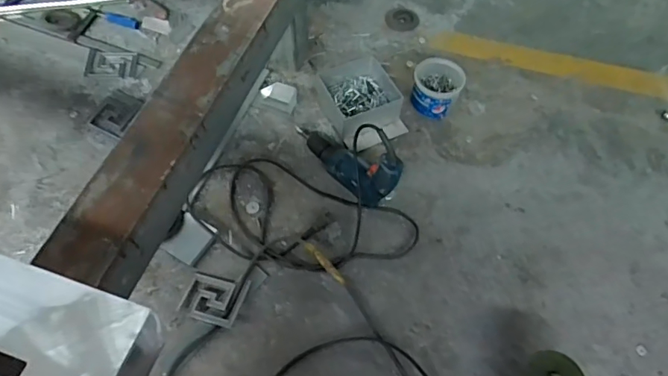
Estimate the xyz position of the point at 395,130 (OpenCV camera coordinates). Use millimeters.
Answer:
(148, -139, 1168)

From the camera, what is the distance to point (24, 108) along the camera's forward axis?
1.176 metres

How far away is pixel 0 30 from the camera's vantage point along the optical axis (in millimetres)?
1266

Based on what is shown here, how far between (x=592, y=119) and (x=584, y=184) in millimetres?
221

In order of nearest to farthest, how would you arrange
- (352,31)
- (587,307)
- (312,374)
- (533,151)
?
1. (312,374)
2. (587,307)
3. (533,151)
4. (352,31)

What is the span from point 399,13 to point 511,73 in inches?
13.81

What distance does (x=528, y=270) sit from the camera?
101.2cm

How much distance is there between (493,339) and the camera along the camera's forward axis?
949 mm

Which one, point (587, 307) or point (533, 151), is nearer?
point (587, 307)

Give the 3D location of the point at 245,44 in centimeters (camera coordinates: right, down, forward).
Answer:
(-12.0, -19.6, 66.4)

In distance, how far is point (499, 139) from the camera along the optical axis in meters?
1.171

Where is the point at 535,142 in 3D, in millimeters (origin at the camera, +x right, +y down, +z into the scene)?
(475, -106, 1146)

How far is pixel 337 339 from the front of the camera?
0.921 metres

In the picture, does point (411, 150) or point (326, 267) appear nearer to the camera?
point (326, 267)

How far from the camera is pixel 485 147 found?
1185 millimetres

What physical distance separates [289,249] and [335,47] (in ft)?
1.936

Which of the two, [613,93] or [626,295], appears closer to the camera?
[626,295]

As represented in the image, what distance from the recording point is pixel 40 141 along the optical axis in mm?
1120

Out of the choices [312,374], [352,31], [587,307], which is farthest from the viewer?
[352,31]

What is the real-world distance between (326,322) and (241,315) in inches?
6.40

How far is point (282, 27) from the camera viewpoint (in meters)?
0.759

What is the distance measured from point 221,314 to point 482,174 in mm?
647

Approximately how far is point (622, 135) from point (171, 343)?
3.700ft
